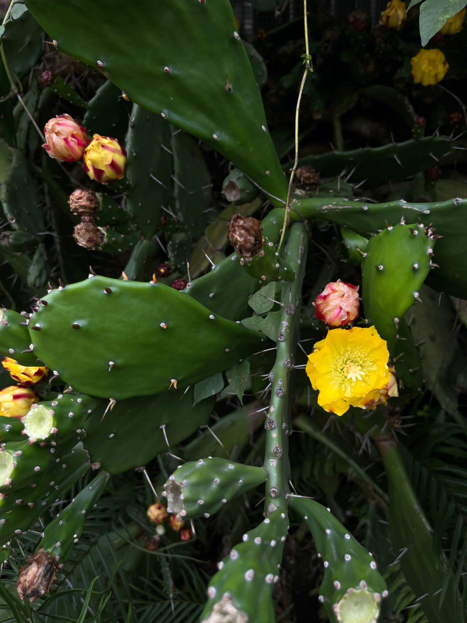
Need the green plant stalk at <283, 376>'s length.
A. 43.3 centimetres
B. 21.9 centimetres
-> B.
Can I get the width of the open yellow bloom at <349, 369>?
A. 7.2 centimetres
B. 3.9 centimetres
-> A.
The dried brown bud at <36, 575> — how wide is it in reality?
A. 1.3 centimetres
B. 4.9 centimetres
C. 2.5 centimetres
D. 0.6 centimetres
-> C.
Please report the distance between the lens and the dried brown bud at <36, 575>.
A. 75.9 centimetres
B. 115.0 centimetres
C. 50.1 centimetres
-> C.
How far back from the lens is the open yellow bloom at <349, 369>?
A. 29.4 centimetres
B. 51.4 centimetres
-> B.
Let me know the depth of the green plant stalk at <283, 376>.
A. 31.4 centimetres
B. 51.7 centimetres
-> B.
